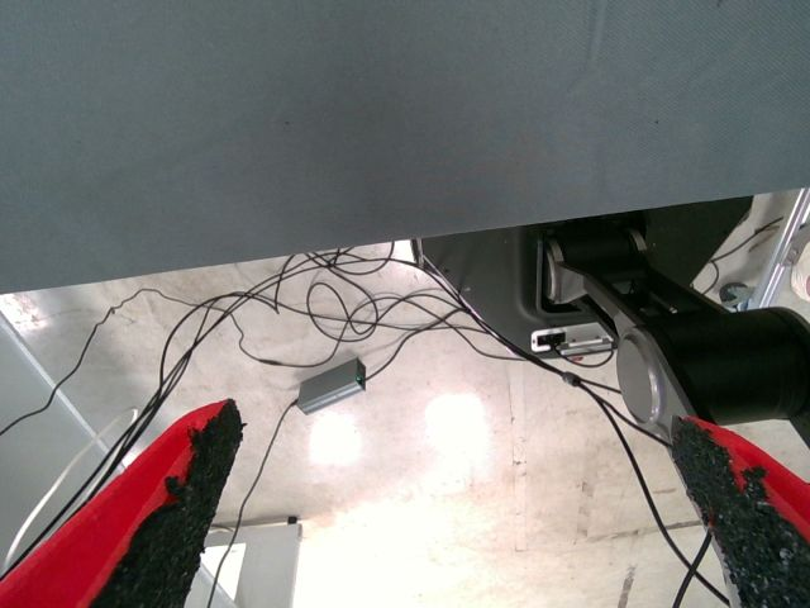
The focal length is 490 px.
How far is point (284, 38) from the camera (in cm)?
18.1
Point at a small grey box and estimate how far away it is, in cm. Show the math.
Position in the image: (338, 383)
Edges: (297, 401), (364, 371)
Size in the image = sqrt((364 - 297)^2 + (401 - 371)^2) = 73 px
Real size ≈ 21.4 cm
Depth = focal length * real size / size in the image = 490 * 21.4 / 73 = 143.6 cm
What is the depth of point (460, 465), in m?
1.754
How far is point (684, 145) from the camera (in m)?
0.216
